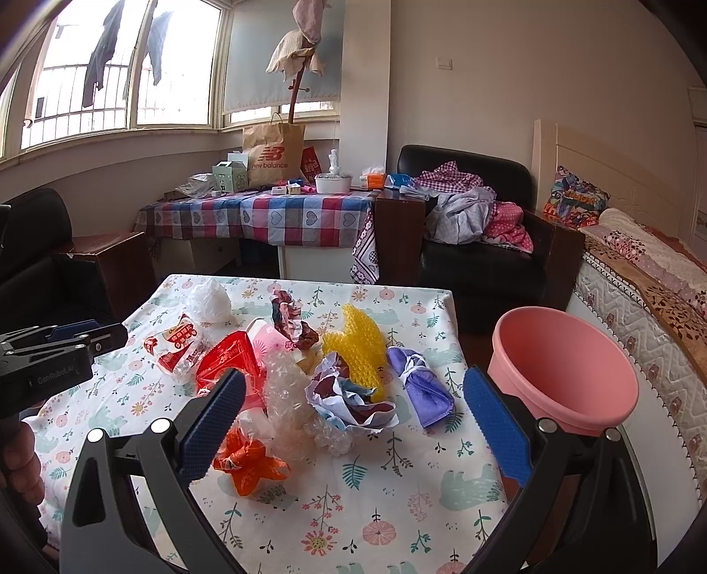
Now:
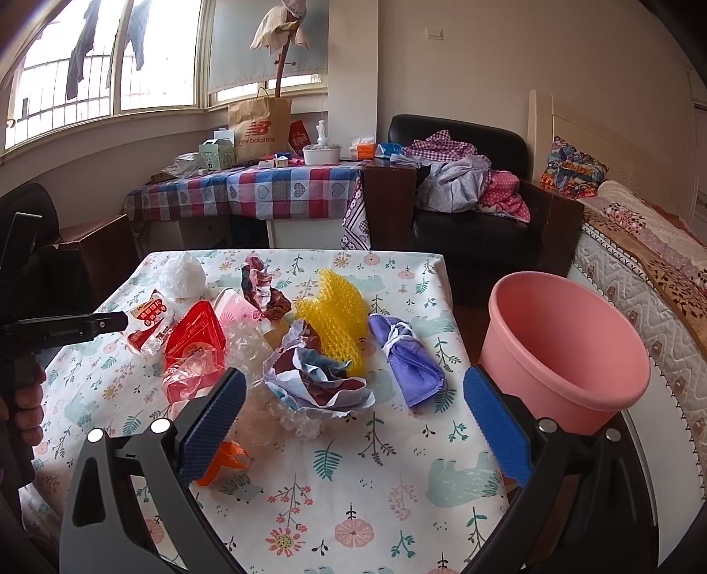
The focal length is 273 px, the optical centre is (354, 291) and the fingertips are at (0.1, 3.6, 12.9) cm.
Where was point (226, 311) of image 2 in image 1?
[258, 339]
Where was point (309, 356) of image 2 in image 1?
[344, 383]
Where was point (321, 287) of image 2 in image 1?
[345, 322]
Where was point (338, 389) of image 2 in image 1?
[372, 411]
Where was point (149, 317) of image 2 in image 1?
[179, 340]
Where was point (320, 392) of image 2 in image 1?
[355, 414]
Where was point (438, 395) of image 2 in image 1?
[448, 418]
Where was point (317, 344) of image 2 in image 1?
[348, 373]
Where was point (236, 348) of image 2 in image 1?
[276, 375]
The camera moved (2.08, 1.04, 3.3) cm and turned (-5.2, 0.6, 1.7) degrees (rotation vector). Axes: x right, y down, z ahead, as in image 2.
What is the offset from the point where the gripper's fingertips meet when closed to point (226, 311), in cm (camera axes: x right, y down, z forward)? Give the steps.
Same point in image 1: (258, 339)
Lens distortion: too large to triangulate
Depth ≈ 25.2 cm
Right of the camera ≈ -12.8 cm
Down from the camera ≈ 2.0 cm
Offset = (right, down, depth) − fingertips = (-12.8, 2.0, 25.2) − (0.1, 3.6, 12.9) = (-12.9, -1.6, 12.3) cm
Between the fingers? no
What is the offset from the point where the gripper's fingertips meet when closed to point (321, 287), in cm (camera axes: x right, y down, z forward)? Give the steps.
Same point in image 1: (345, 322)
Lens distortion: small
Corrected for the turn = (345, 322) rotated by (5.2, -0.6, -1.7) degrees = (343, 297)
Disparity in x = 343 − 321 = 22 px
Pixels from centre = 343 − 354 = -11 px
Depth = (focal length × move right − pixels from centre × move ahead) ÷ disparity = (273 × 2.08 − (-11) × 3.3) ÷ 22 = (567.84 − (-36.3)) ÷ 22 = 604.14 ÷ 22 = 27.5 cm
Right of the camera = (x − centre x) × depth ÷ focal length = (321 − 354) × 27.5 ÷ 273 = -3.3 cm
Down from the camera = (y − centre y) × depth ÷ focal length = (287 − 291) × 27.5 ÷ 273 = -0.4 cm
Offset = (right, down, depth) − fingertips = (-3.3, -0.4, 27.5) − (0.1, 3.6, 12.9) = (-3.4, -4.0, 14.6) cm
Between the fingers? no
